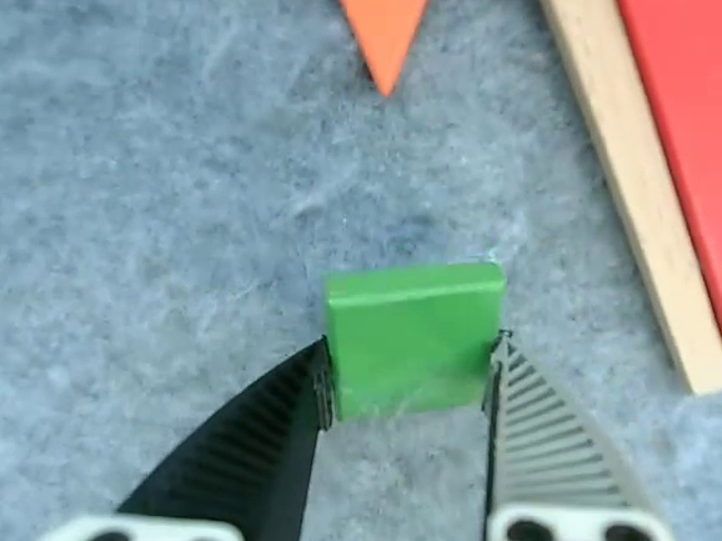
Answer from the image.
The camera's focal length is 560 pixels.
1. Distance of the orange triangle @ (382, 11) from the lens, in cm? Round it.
10 centimeters
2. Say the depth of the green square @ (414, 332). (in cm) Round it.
12 centimeters
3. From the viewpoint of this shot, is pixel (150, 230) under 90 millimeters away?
no
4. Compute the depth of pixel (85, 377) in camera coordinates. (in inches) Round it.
6 inches
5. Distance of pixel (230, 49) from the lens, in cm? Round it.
11 centimeters
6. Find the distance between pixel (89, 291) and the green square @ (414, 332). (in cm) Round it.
8 centimeters
